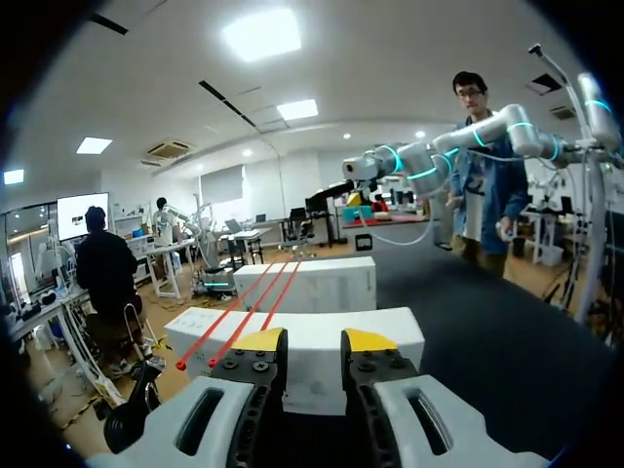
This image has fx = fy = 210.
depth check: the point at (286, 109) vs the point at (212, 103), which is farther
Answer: My answer is the point at (286, 109).
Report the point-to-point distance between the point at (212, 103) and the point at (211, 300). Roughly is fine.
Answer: Close to 2.7 meters.
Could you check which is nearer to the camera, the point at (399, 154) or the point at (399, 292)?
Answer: Closer: the point at (399, 292)
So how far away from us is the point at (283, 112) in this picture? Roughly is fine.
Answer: Somewhere near 2.8 meters.
